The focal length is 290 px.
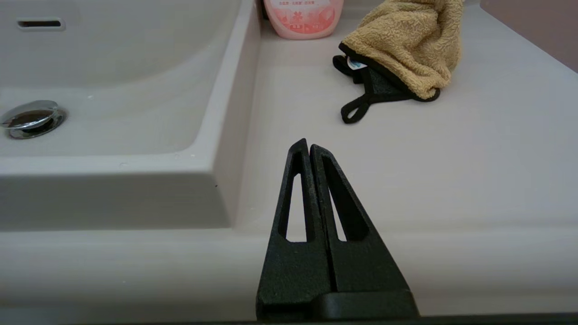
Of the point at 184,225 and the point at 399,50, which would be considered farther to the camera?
the point at 399,50

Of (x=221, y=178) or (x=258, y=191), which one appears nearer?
(x=221, y=178)

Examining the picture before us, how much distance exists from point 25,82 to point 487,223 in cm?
60.9

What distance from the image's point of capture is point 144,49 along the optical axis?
39.8 centimetres

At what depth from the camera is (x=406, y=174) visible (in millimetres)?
242

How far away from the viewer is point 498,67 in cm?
35.5

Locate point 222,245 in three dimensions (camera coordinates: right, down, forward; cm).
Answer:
(-4.5, 5.4, 19.2)

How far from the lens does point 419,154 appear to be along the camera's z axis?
0.258 m

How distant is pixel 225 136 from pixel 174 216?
0.214ft

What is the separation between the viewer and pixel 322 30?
41.4cm

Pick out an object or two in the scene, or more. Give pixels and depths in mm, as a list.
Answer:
- towel (406,50): 300 mm

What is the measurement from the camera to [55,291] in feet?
0.592

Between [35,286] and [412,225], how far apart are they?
250 millimetres

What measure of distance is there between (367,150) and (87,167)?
0.211 metres

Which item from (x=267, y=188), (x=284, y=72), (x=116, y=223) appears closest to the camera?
(x=116, y=223)

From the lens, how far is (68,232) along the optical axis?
20.1 centimetres

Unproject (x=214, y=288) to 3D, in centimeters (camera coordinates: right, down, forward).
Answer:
(-4.7, 7.7, 17.9)

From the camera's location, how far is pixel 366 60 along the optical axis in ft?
1.048
